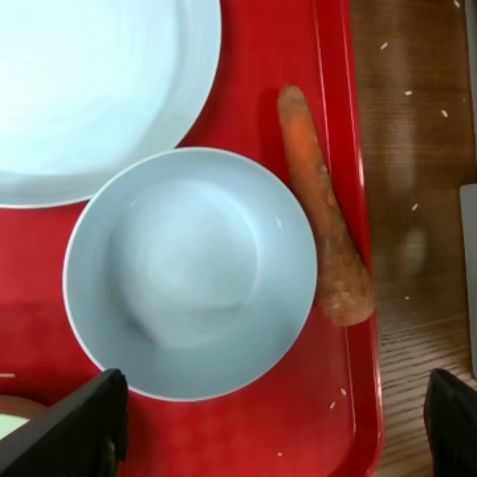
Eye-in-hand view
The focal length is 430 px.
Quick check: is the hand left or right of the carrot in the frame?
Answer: Left.
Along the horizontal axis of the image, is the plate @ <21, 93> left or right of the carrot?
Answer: Left.
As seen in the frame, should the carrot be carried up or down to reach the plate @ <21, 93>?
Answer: Up.
